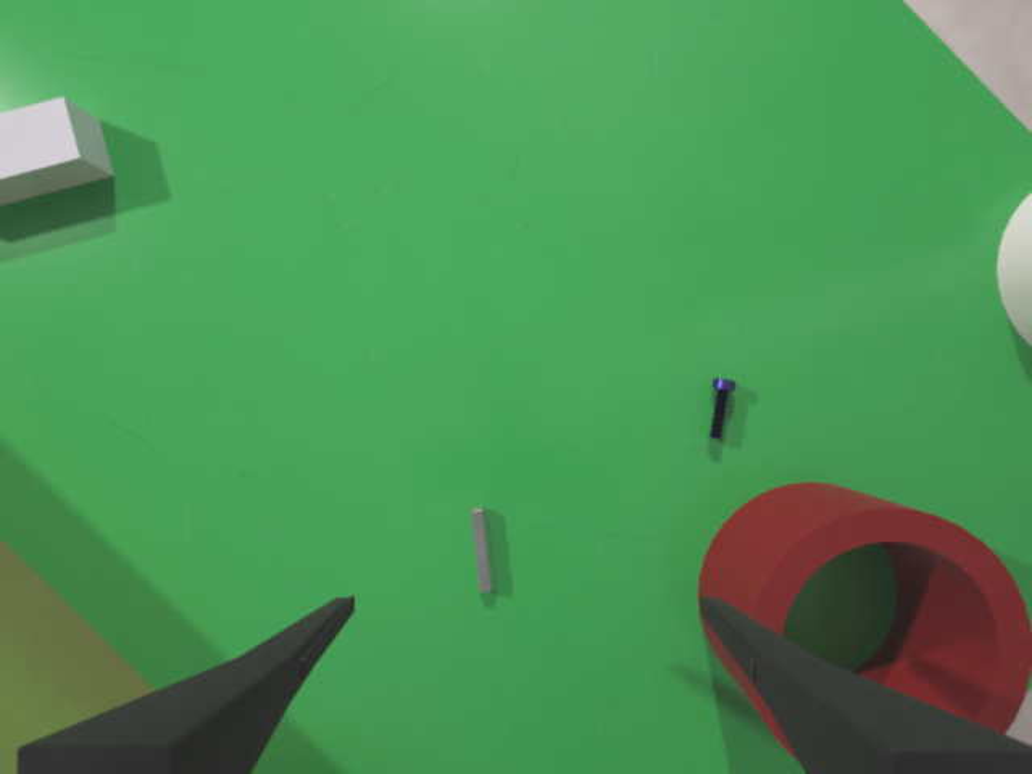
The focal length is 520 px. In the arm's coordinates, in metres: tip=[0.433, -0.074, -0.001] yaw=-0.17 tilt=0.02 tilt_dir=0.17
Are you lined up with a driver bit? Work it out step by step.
Driver bit: pixel (482, 550)
Where the gripper would land: (522, 531)
Gap right in the picture ≈ -0.017 m
Gap up in the picture ≈ -0.006 m
Picture right, in the arm's axes = (cos(yaw), sin(yaw)) = (cos(-0.17), sin(-0.17)) = (0.986, -0.169)
Picture up, in the arm's axes = (-sin(yaw), cos(yaw)) = (0.169, 0.986)
Move = gap right × picture right + gap up × picture up = -0.017 × (0.986, -0.169) + (-0.006) × (0.169, 0.986) = (-0.018, -0.003) m
New position = tip + move = (0.433, -0.074) + (-0.018, -0.003) = (0.415, -0.077) m
Distance to move = √((-0.018)² + (-0.003)²) = 0.018 m
Lined up (within 0.02 m)? 0.018 < 0.02, so yes
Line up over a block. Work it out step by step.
Block: pixel (49, 150)
Where the gripper would land: (522, 531)
Gap right in the picture ≈ -0.189 m
Gap up in the picture ≈ 0.159 m
Picture right, in the arm's axes = (cos(yaw), sin(yaw)) = (cos(-0.17), sin(-0.17)) = (0.986, -0.169)
Picture up, in the arm's axes = (-sin(yaw), cos(yaw)) = (0.169, 0.986)
Move = gap right × picture right + gap up × picture up = -0.189 × (0.986, -0.169) + 0.159 × (0.169, 0.986) = (-0.159, 0.189) m
New position = tip + move = (0.433, -0.074) + (-0.159, 0.189) = (0.274, 0.115) m
Distance to move = √((-0.159)² + 0.189²) = 0.247 m
Lined up before moving (within 0.02 m)? 0.247 ≥ 0.02, so no
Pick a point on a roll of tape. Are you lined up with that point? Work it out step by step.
Roll of tape: pixel (940, 595)
Where the gripper would land: (522, 531)
Gap right in the picture ≈ 0.163 m
Gap up in the picture ≈ -0.019 m
Picture right, in the arm's axes = (cos(yaw), sin(yaw)) = (cos(-0.17), sin(-0.17)) = (0.986, -0.169)
Picture up, in the arm's axes = (-sin(yaw), cos(yaw)) = (0.169, 0.986)
Move = gap right × picture right + gap up × picture up = 0.163 × (0.986, -0.169) + (-0.019) × (0.169, 0.986) = (0.158, -0.046) m
New position = tip + move = (0.433, -0.074) + (0.158, -0.046) = (0.591, -0.120) m
Distance to move = √(0.158² + (-0.046)²) = 0.165 m
Lined up (within 0.02 m)? 0.165 ≥ 0.02, so no
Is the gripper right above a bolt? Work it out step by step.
Bolt: pixel (719, 405)
Where the gripper would land: (522, 531)
Gap right in the picture ≈ 0.084 m
Gap up in the picture ≈ 0.055 m
Picture right, in the arm's axes = (cos(yaw), sin(yaw)) = (cos(-0.17), sin(-0.17)) = (0.986, -0.169)
Picture up, in the arm's axes = (-sin(yaw), cos(yaw)) = (0.169, 0.986)
Move = gap right × picture right + gap up × picture up = 0.084 × (0.986, -0.169) + 0.055 × (0.169, 0.986) = (0.092, 0.040) m
New position = tip + move = (0.433, -0.074) + (0.092, 0.040) = (0.525, -0.034) m
Distance to move = √(0.092² + 0.040²) = 0.100 m
Lined up (within 0.02 m)? 0.100 ≥ 0.02, so no
